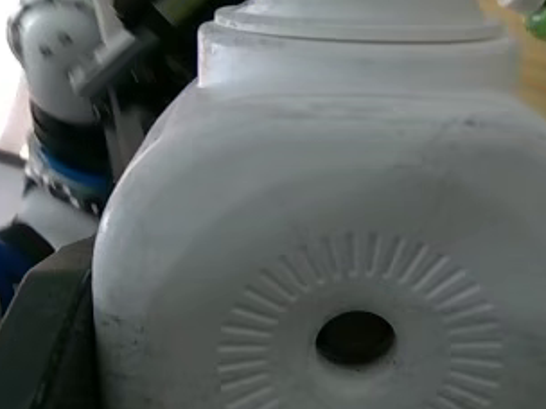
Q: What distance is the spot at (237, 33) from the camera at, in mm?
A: 75 mm
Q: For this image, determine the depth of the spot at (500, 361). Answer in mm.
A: 74 mm
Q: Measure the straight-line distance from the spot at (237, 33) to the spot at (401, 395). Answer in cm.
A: 4.3 cm
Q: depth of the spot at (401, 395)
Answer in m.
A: 0.077 m
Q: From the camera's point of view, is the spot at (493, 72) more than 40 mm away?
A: yes
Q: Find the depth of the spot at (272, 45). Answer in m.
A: 0.073 m
